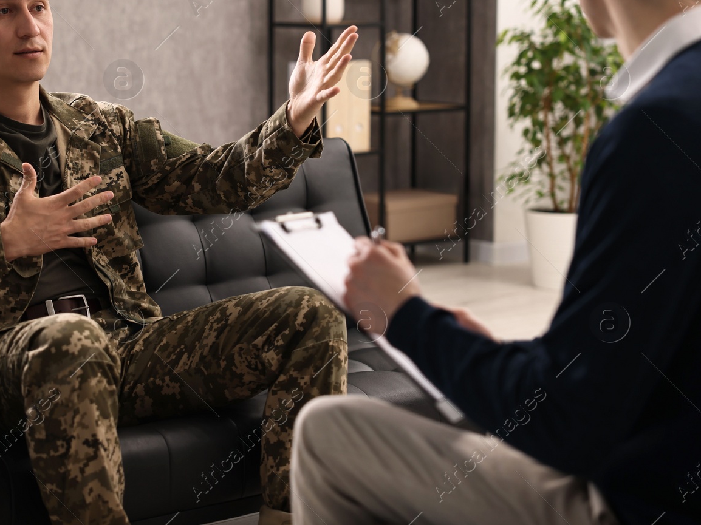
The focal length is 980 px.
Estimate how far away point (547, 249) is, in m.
4.301
